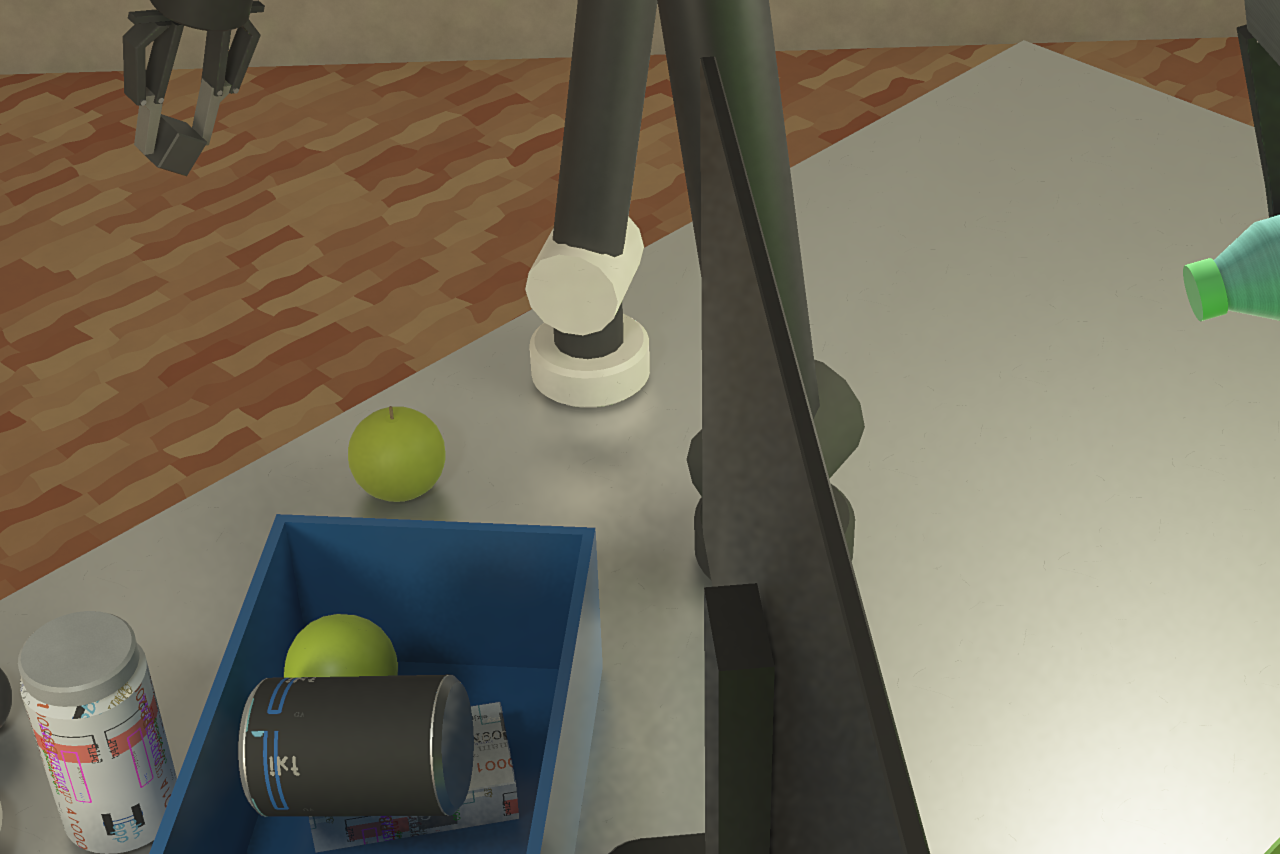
How wide must the gripper open to fit around the can located at (357, 746)?
a) 0.04 m b) 0.02 m c) 0.07 m
c
longest dimension the can located at (357, 746)
a) 0.12 m b) 0.20 m c) 0.08 m
a
